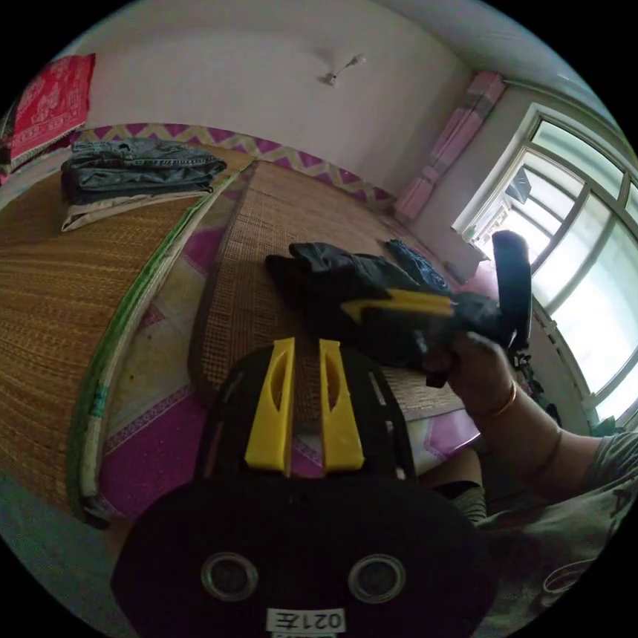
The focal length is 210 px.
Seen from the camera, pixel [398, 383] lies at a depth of 15 inches.
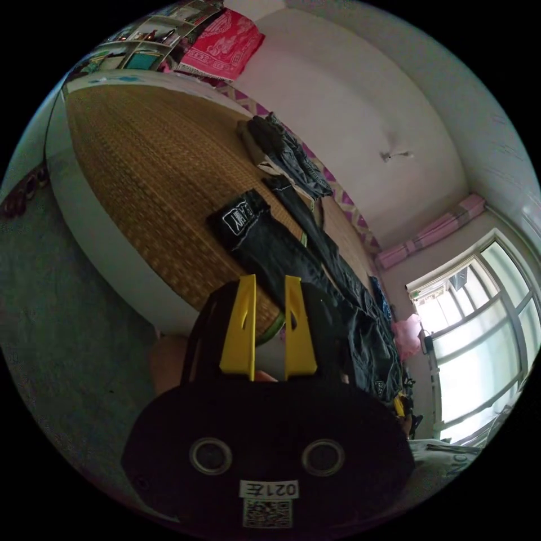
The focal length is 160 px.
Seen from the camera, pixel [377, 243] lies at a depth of 102 inches.
